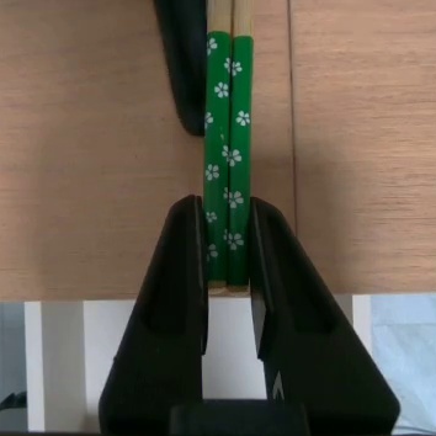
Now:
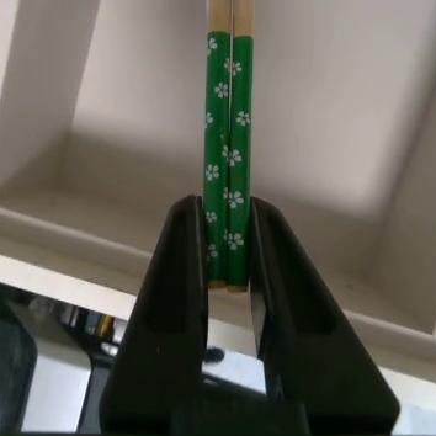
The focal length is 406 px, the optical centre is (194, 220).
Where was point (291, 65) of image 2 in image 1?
[218, 326]
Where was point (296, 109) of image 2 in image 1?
[231, 352]
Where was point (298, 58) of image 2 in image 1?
[222, 320]
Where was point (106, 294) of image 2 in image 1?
out of view
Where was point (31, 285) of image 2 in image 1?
out of view
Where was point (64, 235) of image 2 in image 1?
out of view
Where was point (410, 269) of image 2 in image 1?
out of view
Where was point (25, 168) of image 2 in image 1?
out of view
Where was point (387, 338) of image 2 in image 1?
out of view
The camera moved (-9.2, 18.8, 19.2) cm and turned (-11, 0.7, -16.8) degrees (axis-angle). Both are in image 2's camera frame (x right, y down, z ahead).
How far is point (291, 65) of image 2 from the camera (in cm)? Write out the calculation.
In image 1: (218, 326)
Lens distortion: small
Without the rotation = (218, 326) rotated by (11, -0.7, 16.8) degrees = (193, 248)
Shift in y = 248 − 65 = 183 px
Pixels from centre = 248 − 220 = 28 px
Depth = (focal length × move down − pixels from centre × move ahead) / shift = (406 × 18.8 − 28 × 19.2) / 183 = (7632.8 − 537.6) / 183 = 7095.2 / 183 = 38.8 cm
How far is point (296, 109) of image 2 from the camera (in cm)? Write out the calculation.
In image 1: (231, 352)
Lens distortion: small
Without the rotation = (231, 352) rotated by (11, -0.7, 16.8) degrees = (198, 275)
Shift in y = 275 − 109 = 166 px
Pixels from centre = 275 − 220 = 55 px
Depth = (focal length × move down − pixels from centre × move ahead) / shift = (406 × 18.8 − 55 × 19.2) / 166 = (7632.8 − 1056) / 166 = 6576.8 / 166 = 39.6 cm
